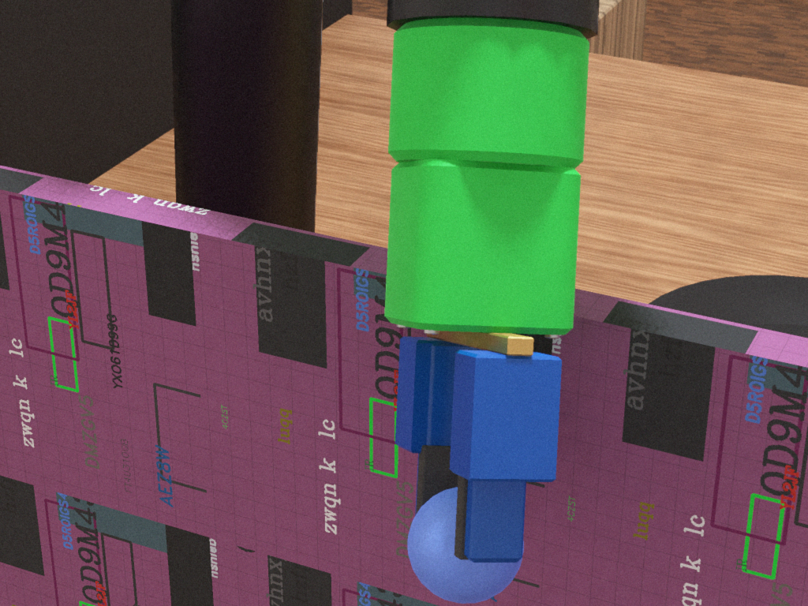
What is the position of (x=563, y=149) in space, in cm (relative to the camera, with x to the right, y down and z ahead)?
(5.2, -5.0, 55.0)

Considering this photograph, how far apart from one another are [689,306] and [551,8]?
0.759 meters

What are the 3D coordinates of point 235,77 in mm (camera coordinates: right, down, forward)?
(-77, -103, 771)

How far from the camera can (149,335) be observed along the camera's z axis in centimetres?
69.2

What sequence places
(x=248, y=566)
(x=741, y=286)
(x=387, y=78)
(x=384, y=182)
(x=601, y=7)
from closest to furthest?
(x=248, y=566) < (x=741, y=286) < (x=384, y=182) < (x=387, y=78) < (x=601, y=7)

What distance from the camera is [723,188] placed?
4.906 feet

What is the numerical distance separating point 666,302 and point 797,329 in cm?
10.0

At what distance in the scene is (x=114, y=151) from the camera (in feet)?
5.012

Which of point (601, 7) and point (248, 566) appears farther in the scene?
point (601, 7)

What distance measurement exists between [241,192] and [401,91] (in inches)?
10.45

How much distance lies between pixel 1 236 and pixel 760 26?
12.225ft

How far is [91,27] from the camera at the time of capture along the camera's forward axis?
57.24 inches

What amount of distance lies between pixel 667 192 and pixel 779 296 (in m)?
0.225

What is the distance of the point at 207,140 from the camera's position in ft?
2.611

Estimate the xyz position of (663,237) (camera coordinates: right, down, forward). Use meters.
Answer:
(0.218, -0.055, 1.410)

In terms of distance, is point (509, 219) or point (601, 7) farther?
point (601, 7)

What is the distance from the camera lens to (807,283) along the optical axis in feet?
4.267

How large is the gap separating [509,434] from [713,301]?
2.556 ft

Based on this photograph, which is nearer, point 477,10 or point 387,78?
point 477,10

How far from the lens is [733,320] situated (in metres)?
1.270

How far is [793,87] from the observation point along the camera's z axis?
5.621ft

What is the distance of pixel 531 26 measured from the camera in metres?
0.541

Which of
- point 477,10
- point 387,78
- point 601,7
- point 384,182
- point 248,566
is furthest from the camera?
point 601,7
